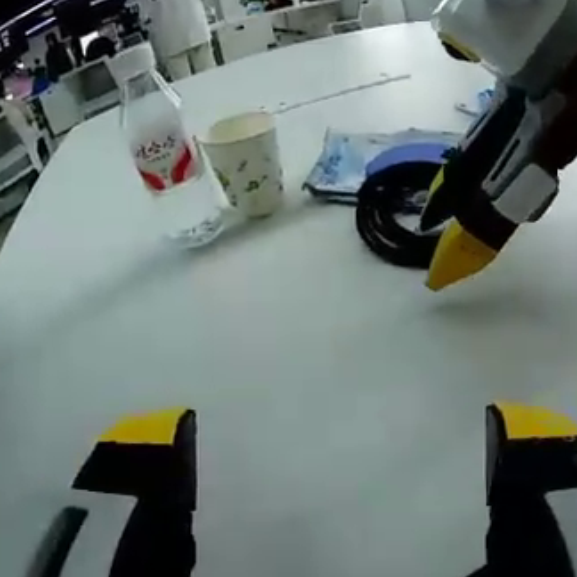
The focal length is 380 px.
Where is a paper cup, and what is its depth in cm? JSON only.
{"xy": [241, 143], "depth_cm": 27.8}
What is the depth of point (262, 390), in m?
0.203
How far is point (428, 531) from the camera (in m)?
0.131
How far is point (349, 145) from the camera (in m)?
0.386
